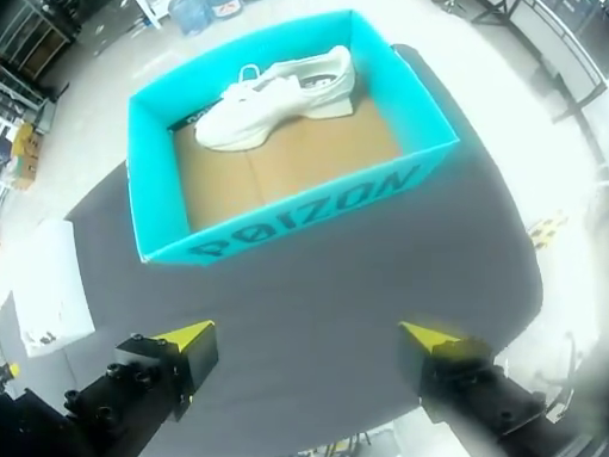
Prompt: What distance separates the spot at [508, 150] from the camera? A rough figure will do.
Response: 1.09 metres

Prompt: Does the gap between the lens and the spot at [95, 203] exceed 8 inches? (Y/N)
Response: Y

